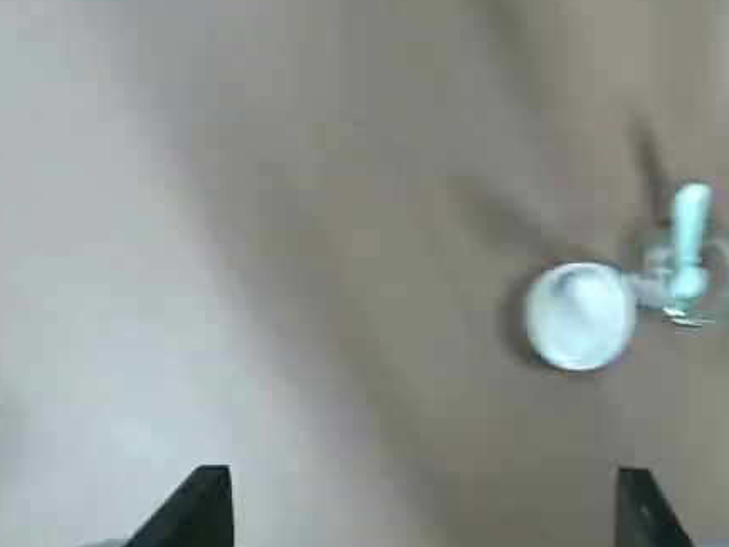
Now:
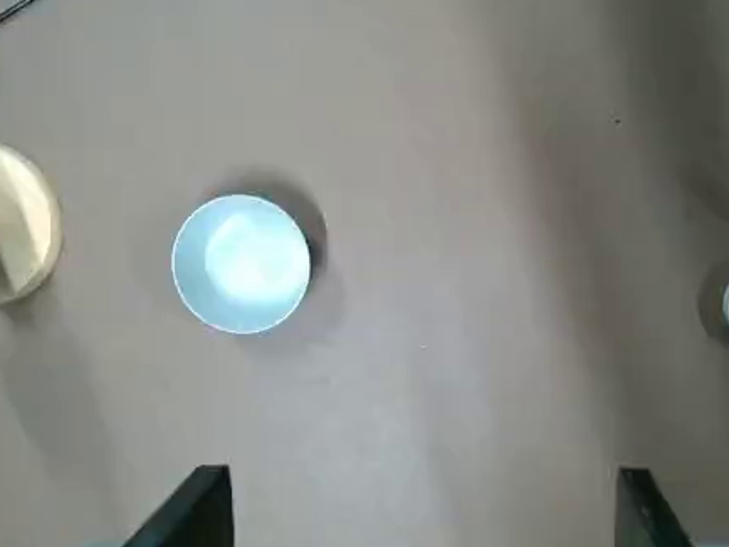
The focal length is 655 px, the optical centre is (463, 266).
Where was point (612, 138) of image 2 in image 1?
[363, 146]
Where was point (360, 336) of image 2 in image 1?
[62, 465]
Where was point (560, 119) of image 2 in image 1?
[293, 130]
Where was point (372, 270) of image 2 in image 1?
[62, 372]
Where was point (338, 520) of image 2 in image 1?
out of view
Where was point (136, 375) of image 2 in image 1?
out of view
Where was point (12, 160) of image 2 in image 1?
out of view
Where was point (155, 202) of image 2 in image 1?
out of view
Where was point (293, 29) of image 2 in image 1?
out of view
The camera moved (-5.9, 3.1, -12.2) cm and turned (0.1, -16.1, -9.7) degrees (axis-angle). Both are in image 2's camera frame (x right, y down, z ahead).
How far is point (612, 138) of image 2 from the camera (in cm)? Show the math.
Same point in image 1: (363, 146)
Lens distortion: small
Corrected for the turn = (363, 146) rotated by (-0.1, 16.1, 9.7) degrees = (569, 148)
Parallax in x = 569 - 612 = -43 px
Pixels from centre = 569 - 463 = 106 px
Depth = (focal length × move right - pixels from centre × move ahead) / parallax = (655 × (-5.9) - 106 × (-12.2)) / (-43) = (-3864.5 - (-1293.2)) / (-43) = -2571.3 / (-43) = 59.8 cm
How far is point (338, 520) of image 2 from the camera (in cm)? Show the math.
Same point in image 1: out of view, so can't triangulate
Depth ≈ 62.1 cm
